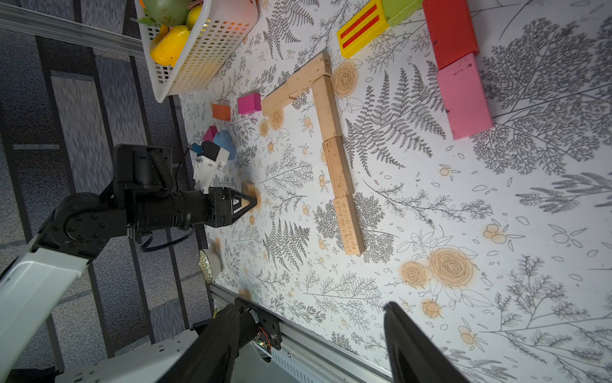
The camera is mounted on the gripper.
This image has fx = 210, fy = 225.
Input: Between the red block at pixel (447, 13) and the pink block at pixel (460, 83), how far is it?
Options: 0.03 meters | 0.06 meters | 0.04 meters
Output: 0.06 meters
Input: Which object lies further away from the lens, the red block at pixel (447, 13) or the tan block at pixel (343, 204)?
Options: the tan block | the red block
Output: the tan block
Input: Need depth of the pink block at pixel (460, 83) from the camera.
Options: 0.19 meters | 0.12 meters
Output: 0.19 meters
